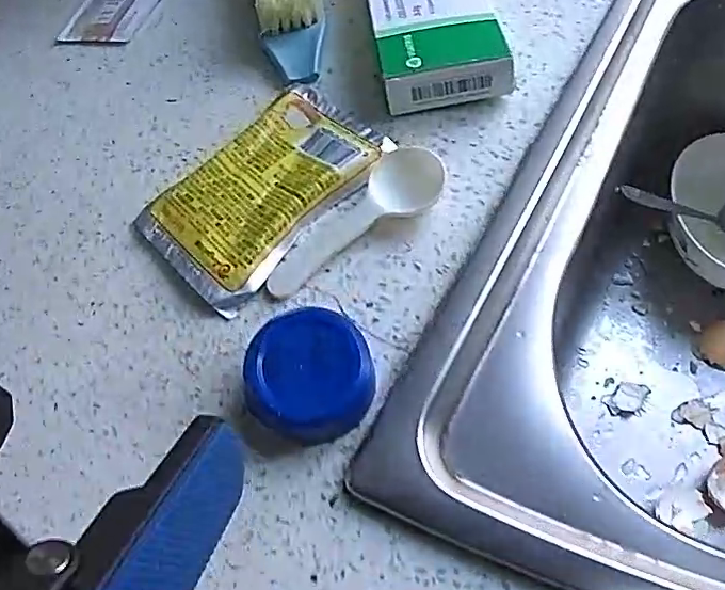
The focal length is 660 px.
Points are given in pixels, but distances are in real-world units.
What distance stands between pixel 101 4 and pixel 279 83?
0.149 m

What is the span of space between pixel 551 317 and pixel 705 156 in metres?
0.275

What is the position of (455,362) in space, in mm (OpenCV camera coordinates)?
(32, 23, 225)

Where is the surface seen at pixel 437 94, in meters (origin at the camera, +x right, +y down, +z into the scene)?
(0.031, -0.086, 0.270)

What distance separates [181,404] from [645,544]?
0.550 feet

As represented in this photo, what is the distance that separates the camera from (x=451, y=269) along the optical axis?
0.244m

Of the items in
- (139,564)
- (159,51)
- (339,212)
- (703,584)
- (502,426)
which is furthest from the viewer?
(159,51)

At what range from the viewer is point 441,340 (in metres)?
0.227

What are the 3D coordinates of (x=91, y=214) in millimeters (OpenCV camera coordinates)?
(-124, -33, 277)

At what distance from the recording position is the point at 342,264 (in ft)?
0.823

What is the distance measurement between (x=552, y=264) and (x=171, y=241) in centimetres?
15.3

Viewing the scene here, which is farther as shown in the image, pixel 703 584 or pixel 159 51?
pixel 159 51

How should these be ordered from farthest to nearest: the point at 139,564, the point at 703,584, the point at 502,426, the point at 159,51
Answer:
the point at 159,51
the point at 502,426
the point at 703,584
the point at 139,564

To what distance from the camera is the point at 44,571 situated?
0.253 feet

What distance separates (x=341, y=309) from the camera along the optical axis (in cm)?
24.2

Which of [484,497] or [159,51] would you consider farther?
[159,51]

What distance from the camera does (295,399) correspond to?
0.209 m

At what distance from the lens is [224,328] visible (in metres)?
0.245

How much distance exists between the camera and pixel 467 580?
19.3 centimetres

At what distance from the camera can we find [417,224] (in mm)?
255

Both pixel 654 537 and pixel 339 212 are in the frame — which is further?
pixel 339 212

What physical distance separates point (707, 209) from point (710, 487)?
20.2 cm

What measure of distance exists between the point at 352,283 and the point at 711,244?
0.982 ft
